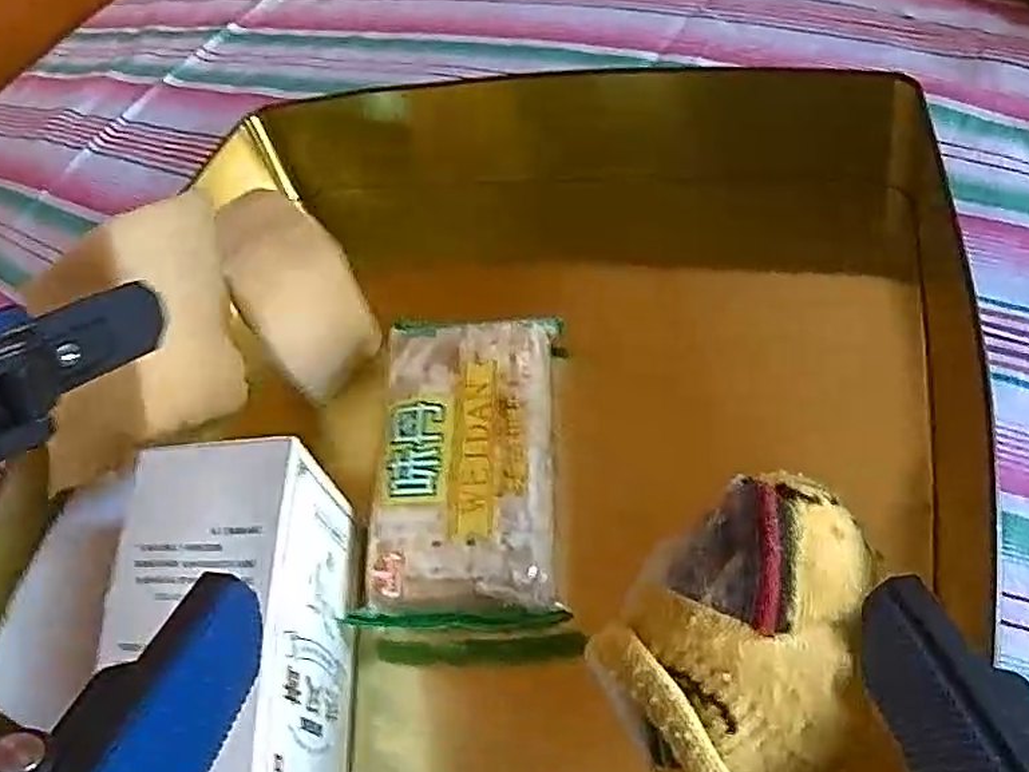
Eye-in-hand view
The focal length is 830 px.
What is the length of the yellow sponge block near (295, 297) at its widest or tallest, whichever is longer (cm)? I'd put the yellow sponge block near (295, 297) at 7.1 centimetres.
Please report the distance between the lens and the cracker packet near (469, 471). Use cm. I'd estimate 22.5 centimetres.
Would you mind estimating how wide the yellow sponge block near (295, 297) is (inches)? 1.4 inches, roughly.
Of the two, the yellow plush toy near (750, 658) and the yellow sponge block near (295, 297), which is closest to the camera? Going with the yellow plush toy.
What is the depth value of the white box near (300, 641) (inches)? Close to 7.1 inches.
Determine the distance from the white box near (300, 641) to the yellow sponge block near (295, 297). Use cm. Straight line: 10.4 centimetres.
